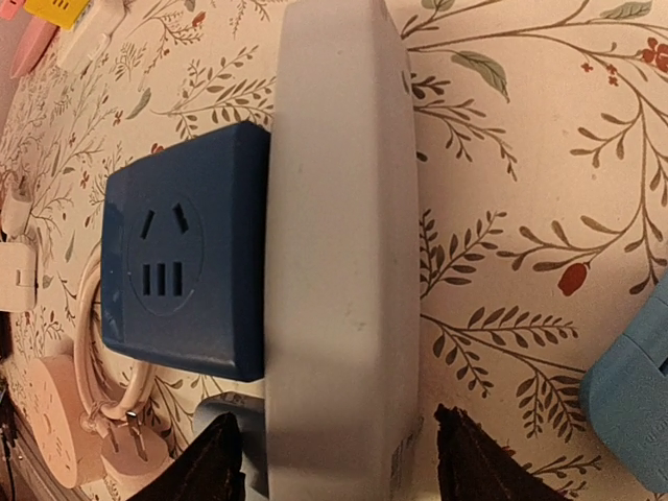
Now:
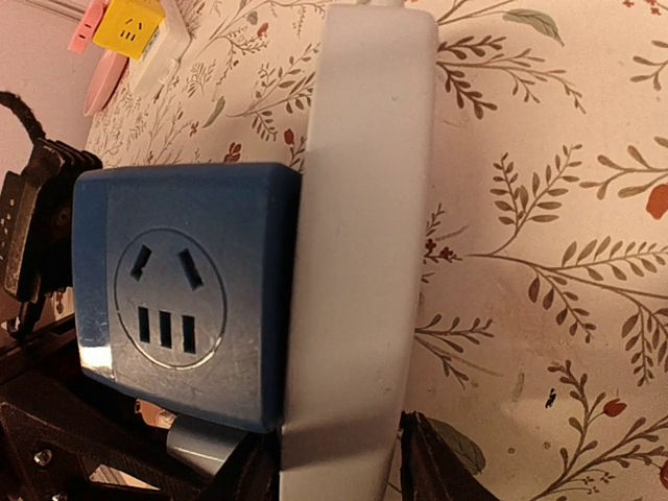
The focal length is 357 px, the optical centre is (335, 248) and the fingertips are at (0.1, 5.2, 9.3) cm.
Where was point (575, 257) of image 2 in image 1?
[482, 321]
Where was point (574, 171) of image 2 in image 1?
[494, 239]
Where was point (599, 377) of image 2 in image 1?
[492, 427]
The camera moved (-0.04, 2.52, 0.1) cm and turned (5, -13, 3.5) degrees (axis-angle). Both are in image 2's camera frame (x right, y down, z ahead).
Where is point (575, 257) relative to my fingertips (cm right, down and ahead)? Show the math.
Same point in image 1: (482, 321)
Lens distortion: significant, but it mostly cancels in the depth
Without the rotation = (482, 321) rotated by (-5, 13, -3.5) degrees = (600, 353)
Disparity in y = 353 - 257 = 96 px
Pixels from centre = 353 - 248 = 105 px
Depth = (focal length * move down - pixels from centre * move ahead) / disparity = (357 * 2.52 - 105 * 0.1) / 96 = (899.64 - 10.5) / 96 = 889.14 / 96 = 9.3 cm
Right of the camera ≈ 7.4 cm
Down from the camera ≈ 0.3 cm
Offset = (right, down, depth) - fingertips = (7.4, 0.3, 9.3) - (0.1, 5.2, 9.3) = (7.3, -4.9, 0.0) cm
Between the fingers? no
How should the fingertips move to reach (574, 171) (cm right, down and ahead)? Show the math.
Same point in image 1: (494, 239)
Lens distortion: too large to triangulate
Estimated depth ≈ 9.0 cm
Right of the camera ≈ 7.2 cm
Down from the camera ≈ -2.3 cm
Offset = (right, down, depth) - fingertips = (7.2, -2.3, 9.0) - (0.1, 5.2, 9.3) = (7.1, -7.5, -0.3) cm
Between the fingers? no
